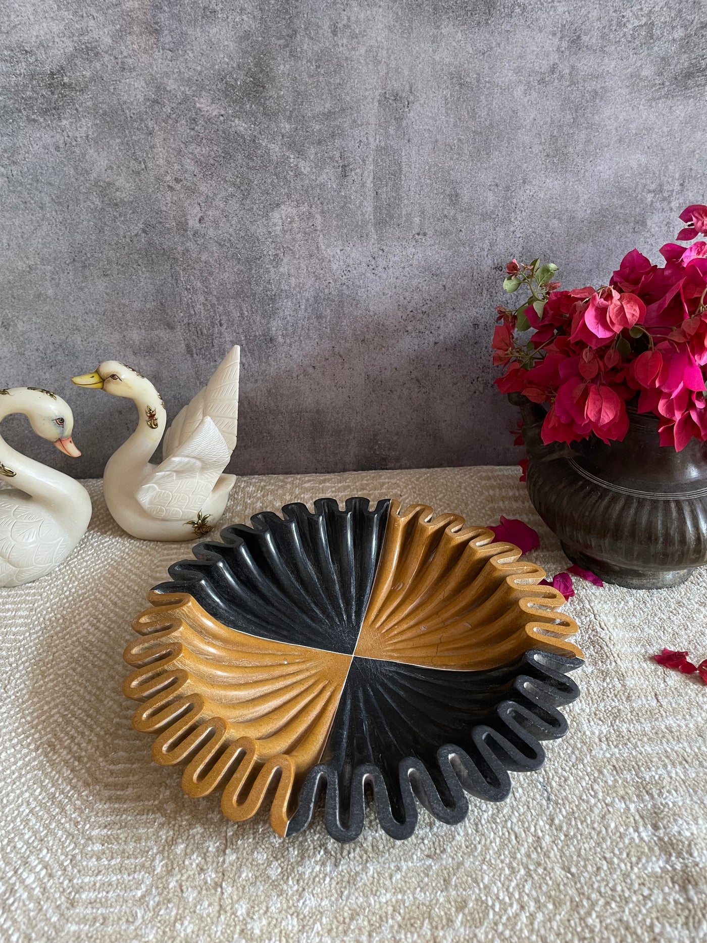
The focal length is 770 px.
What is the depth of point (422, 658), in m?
0.527
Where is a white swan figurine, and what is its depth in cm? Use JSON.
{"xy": [183, 454], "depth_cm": 60.6}
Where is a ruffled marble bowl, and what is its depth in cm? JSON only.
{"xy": [353, 667], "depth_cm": 51.9}
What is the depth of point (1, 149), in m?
0.611
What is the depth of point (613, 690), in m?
0.508
